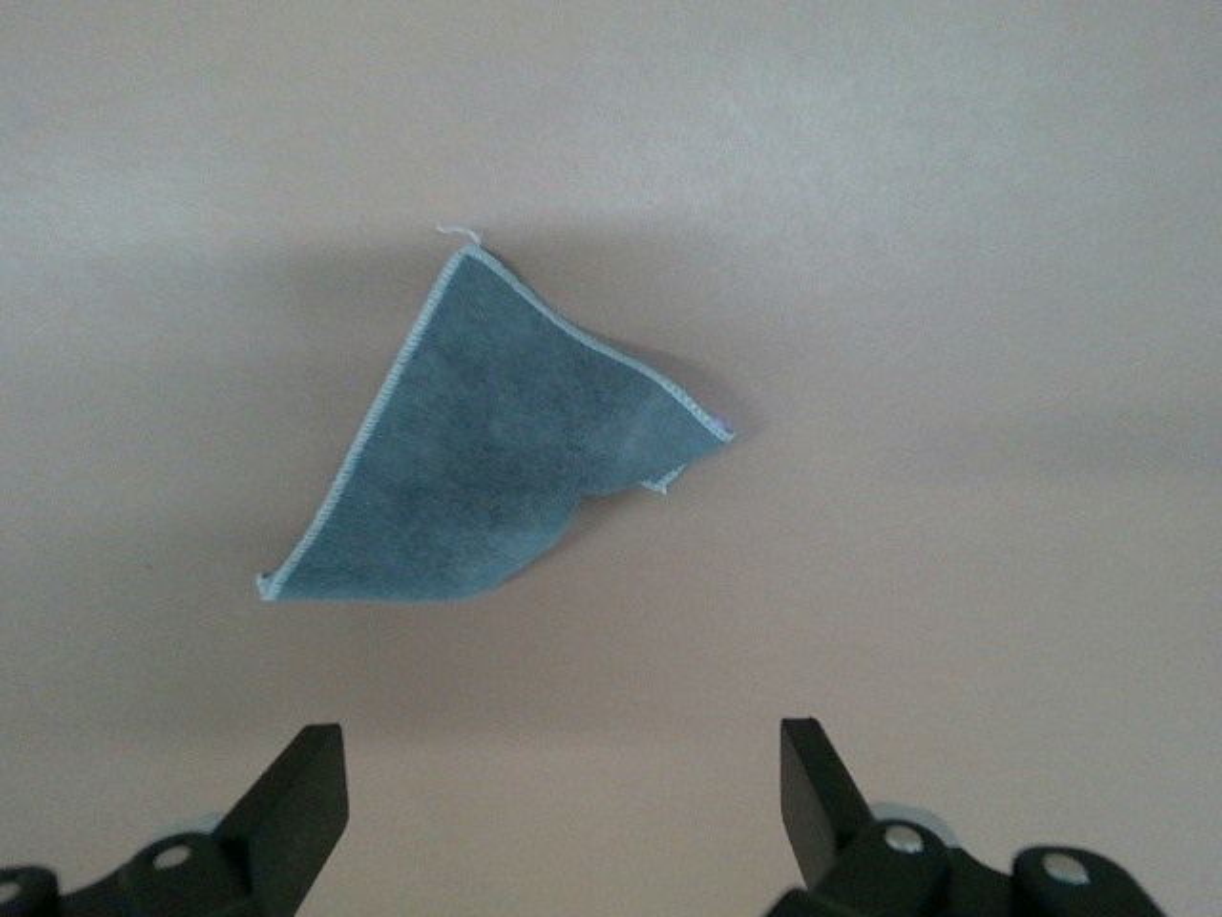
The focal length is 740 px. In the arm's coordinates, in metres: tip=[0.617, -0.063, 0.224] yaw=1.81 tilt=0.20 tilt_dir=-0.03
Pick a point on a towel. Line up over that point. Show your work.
Towel: at (506, 415)
Where the gripper would land: (611, 455)
Offset right in the image ~ -0.051 m
Offset up in the image ~ 0.019 m
Image right, in the arm's axes = (cos(yaw), sin(yaw)) = (cos(1.81), sin(1.81)) = (-0.237, 0.972)
Image up, in the arm's axes = (-sin(yaw), cos(yaw)) = (-0.972, -0.237)
Move = offset right * image right + offset up * image up = -0.051 * (-0.237, 0.972) + 0.019 * (-0.972, -0.237) = (-0.006, -0.054) m
New position = tip + move = (0.617, -0.063) + (-0.006, -0.054) = (0.611, -0.117) m
Length of the move = sqrt((-0.006)**2 + (-0.054)**2) = 0.054 m
Lined up to begin with (within 0.02 m)? 0.054 >= 0.02, so no
